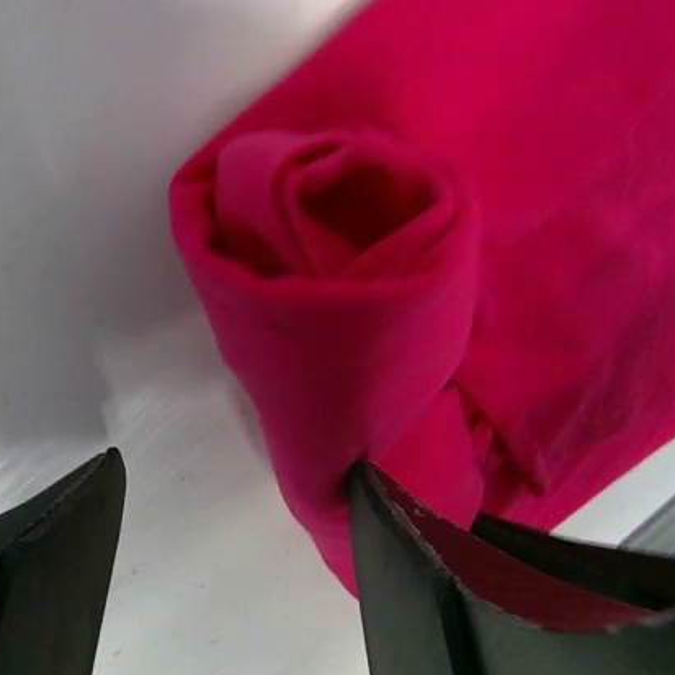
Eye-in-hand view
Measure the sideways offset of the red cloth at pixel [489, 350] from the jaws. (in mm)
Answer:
right: 75 mm
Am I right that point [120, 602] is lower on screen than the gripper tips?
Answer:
yes
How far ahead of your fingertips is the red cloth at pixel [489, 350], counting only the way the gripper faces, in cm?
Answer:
5.5 cm
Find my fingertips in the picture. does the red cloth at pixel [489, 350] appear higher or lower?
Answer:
higher
